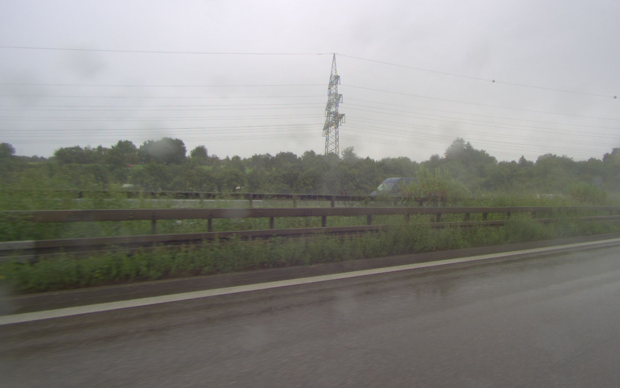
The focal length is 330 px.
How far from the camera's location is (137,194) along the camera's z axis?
7.23 m

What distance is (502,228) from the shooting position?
1039 cm

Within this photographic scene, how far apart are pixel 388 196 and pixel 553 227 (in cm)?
631

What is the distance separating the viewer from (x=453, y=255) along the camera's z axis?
8776 mm

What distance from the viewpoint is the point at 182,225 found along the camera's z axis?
695cm

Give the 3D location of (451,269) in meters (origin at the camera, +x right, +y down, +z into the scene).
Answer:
(3.88, 1.99, 9.07)

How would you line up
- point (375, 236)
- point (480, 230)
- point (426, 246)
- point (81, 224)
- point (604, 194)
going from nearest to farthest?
1. point (81, 224)
2. point (375, 236)
3. point (426, 246)
4. point (480, 230)
5. point (604, 194)

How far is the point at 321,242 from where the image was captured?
709cm

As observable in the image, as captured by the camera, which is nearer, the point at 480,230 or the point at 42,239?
the point at 42,239

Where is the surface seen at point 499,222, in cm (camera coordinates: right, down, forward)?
(611, 88, 1059)

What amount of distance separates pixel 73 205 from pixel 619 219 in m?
21.1

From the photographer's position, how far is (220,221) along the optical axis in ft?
24.5

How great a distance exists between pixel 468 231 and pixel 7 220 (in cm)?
1028

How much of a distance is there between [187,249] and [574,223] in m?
14.1

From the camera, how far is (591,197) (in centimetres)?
1792

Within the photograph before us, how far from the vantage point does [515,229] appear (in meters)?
10.5

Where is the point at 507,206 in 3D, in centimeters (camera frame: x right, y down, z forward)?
(674, 40, 1124)

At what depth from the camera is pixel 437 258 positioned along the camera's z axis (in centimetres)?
754

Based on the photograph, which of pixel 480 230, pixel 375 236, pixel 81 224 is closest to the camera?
pixel 81 224

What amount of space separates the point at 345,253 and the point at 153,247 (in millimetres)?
3835

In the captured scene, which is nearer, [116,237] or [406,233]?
[116,237]

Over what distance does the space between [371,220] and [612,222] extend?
43.1ft

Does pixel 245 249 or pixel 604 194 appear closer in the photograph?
pixel 245 249
